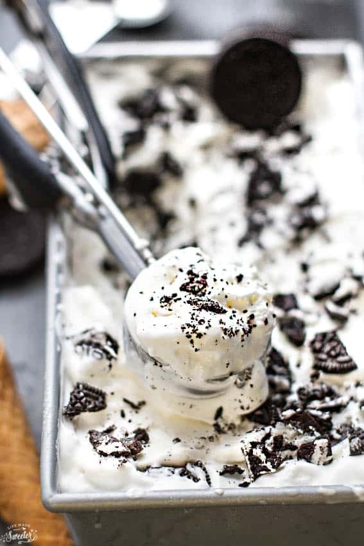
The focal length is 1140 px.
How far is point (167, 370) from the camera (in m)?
0.431
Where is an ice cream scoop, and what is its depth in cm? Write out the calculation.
Pixel: (196, 323)
Edges: (126, 334), (272, 311)
Size in pixels = sqrt((272 - 126)**2 + (334 - 311)**2) = 148 px
True size ~ 5.6 cm
Depth = focal length * true size / size in pixels = 1140 * 5.6 / 148 = 43.1 cm
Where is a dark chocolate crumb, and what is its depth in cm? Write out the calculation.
Pixel: (114, 444)
Edges: (88, 439), (141, 450)
Size in pixels = sqrt((141 - 88)**2 + (450 - 439)**2) = 54 px
True size ~ 2.0 cm
Depth = focal length * true size / size in pixels = 1140 * 2.0 / 54 = 42.2 cm
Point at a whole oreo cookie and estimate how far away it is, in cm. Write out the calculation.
Pixel: (257, 80)
Edges: (244, 126), (268, 33)
Size in pixels = sqrt((268 - 244)**2 + (126 - 33)**2) = 96 px
True size ~ 4.7 cm
Depth = focal length * true size / size in pixels = 1140 * 4.7 / 96 = 55.8 cm
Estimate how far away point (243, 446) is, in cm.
42.7
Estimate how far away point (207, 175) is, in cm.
55.3
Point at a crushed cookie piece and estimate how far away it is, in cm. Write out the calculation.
Pixel: (330, 354)
Edges: (314, 336), (348, 372)
Size in pixels = sqrt((348 - 314)**2 + (372 - 336)**2) = 50 px
True size ~ 2.0 cm
Depth = focal length * true size / size in pixels = 1140 * 2.0 / 50 = 45.6 cm
